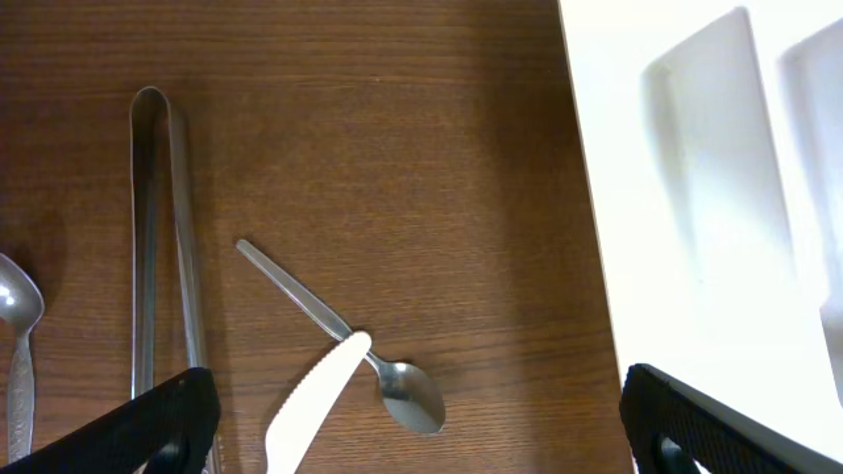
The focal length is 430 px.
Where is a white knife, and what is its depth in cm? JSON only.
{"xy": [297, 421], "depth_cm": 21.7}
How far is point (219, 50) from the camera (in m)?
0.235
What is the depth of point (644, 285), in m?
0.235
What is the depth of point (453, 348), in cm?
22.8
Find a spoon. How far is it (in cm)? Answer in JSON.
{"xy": [414, 402], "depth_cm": 21.0}
